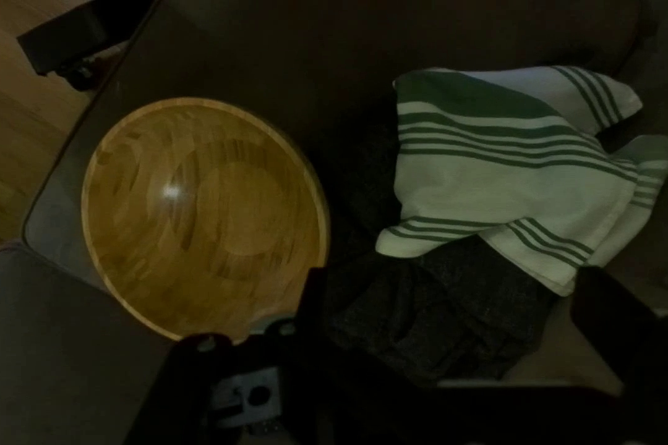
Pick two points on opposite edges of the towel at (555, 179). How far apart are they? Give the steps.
Real size: about 30.4 cm
Opposite edges: (396, 160), (658, 192)
Apparent size = sqrt((658 - 396)^2 + (192 - 160)^2) = 264 px
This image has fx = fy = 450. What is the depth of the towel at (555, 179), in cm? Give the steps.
Distance from the camera = focal length * real size / apparent size = 450 * 30.4 / 264 = 51.8 cm
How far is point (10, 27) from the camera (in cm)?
95.2
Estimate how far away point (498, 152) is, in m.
0.53
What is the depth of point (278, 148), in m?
0.53
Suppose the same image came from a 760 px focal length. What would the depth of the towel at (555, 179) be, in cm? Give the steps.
Distance from the camera = focal length * real size / apparent size = 760 * 30.4 / 264 = 87.5 cm
